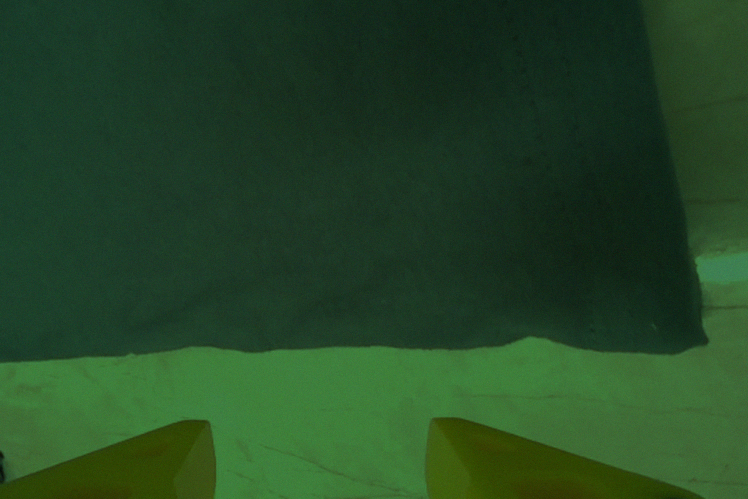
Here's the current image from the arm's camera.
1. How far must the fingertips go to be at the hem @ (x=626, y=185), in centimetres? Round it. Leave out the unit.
7
